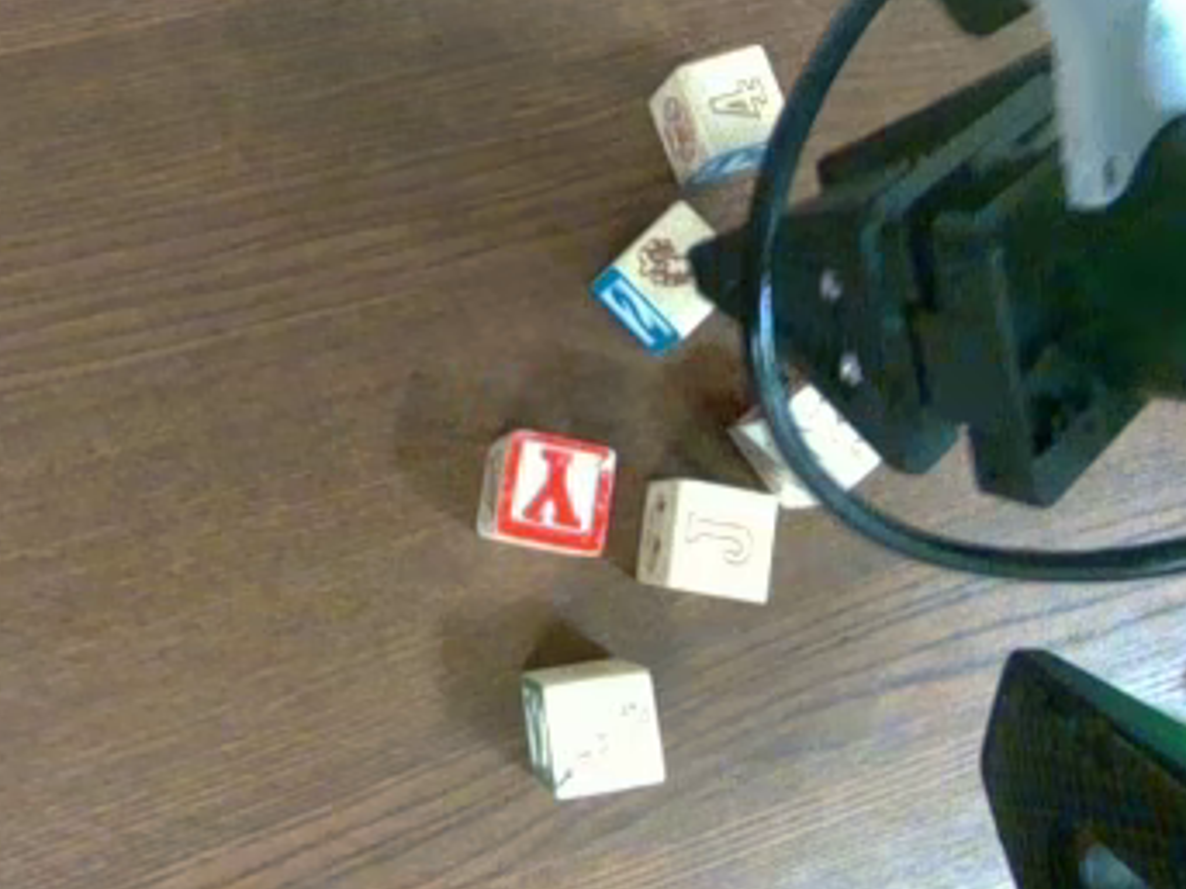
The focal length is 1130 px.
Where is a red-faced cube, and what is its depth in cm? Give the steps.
Pixel: (548, 479)
Endpoints: (487, 481), (609, 502)
Span in the image = √((609 − 487)² + (502 − 481)²) = 124 px
True span ≈ 3.5 cm
Distance = focal length × true span ÷ span in the image = 1130 × 3.5 ÷ 124 = 31.9 cm
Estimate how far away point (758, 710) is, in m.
0.339
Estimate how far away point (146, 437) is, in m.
0.330
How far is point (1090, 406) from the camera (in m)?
0.223
